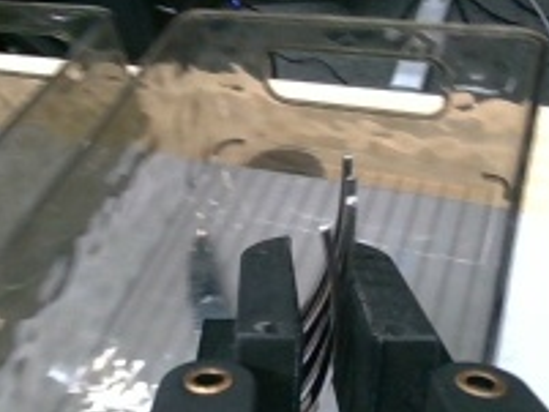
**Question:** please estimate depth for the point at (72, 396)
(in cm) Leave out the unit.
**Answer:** 23.1

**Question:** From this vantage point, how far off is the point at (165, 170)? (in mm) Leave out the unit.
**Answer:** 279

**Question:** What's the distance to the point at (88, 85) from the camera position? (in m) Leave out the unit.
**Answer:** 0.275

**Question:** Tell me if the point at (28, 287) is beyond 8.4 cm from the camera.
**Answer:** Yep

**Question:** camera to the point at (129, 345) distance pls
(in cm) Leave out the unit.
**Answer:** 24.4

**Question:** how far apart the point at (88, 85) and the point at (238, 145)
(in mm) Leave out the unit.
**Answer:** 81

